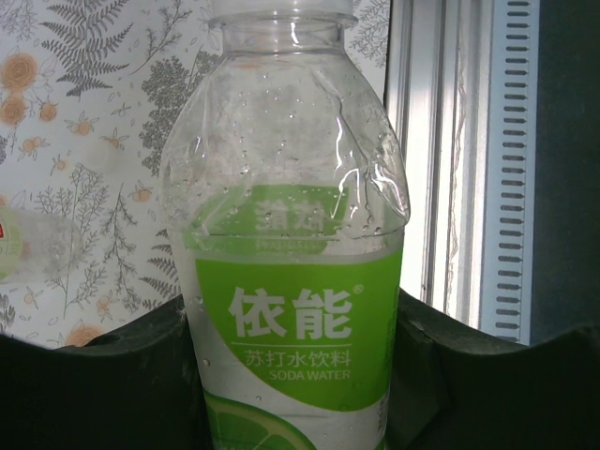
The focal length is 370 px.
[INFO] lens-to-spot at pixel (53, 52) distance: 373 millimetres
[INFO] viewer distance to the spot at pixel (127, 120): 357 millimetres
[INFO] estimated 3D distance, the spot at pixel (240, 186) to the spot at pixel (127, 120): 338 millimetres
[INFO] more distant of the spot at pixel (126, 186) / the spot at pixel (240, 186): the spot at pixel (126, 186)
